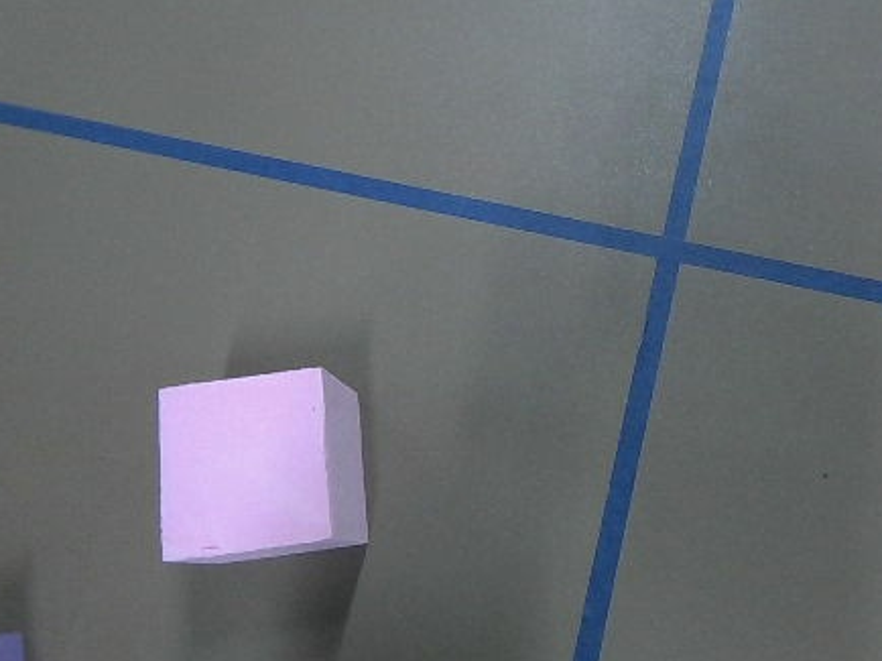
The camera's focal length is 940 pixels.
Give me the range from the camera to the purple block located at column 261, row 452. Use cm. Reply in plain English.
Seen from the camera, the purple block located at column 261, row 452 lies at a depth of 33.5 cm.
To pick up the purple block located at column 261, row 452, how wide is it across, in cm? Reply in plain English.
The real width of the purple block located at column 261, row 452 is roughly 7.4 cm.
